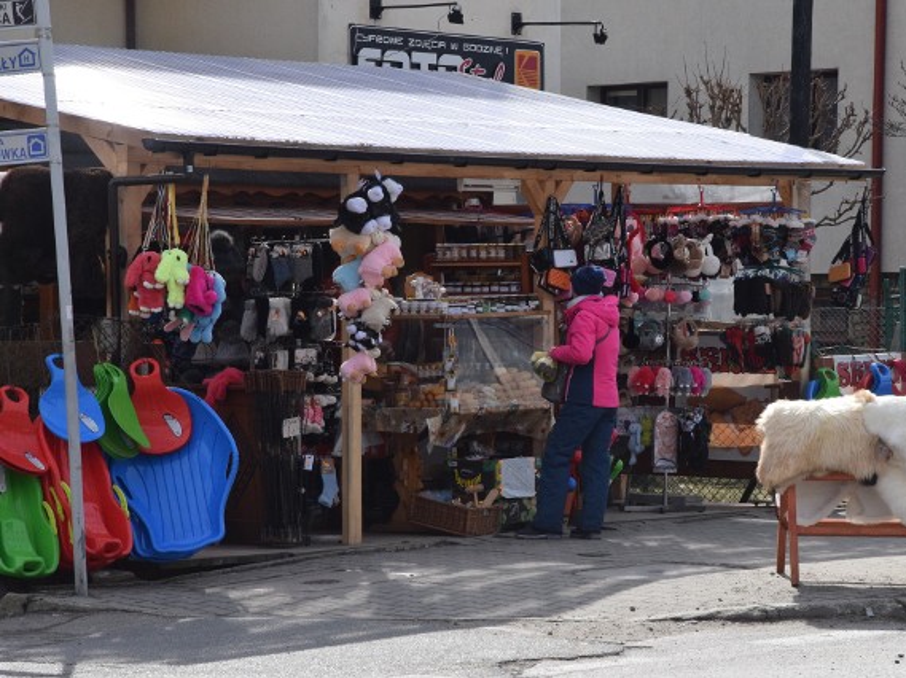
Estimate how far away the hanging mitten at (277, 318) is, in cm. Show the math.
Opposite edges: (280, 296), (277, 338)
Real span ≈ 28.2 cm
Apparent span = sqrt((280 - 277)^2 + (338 - 296)^2) = 42 px
Focal length ≈ 1980 px
Depth = focal length * real span / apparent span = 1980 * 28.2 / 42 = 1329.4 cm
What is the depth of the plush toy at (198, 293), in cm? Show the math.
Opposite edges: (205, 269), (197, 316)
Real span ≈ 29.6 cm
Apparent span = sqrt((205 - 197)^2 + (316 - 269)^2) = 48 px
Depth = focal length * real span / apparent span = 1980 * 29.6 / 48 = 1221.0 cm
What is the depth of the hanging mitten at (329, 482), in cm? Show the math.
Opposite edges: (331, 457), (327, 508)
Real span ≈ 35.3 cm
Apparent span = sqrt((331 - 327)^2 + (508 - 457)^2) = 51 px
Depth = focal length * real span / apparent span = 1980 * 35.3 / 51 = 1370.5 cm
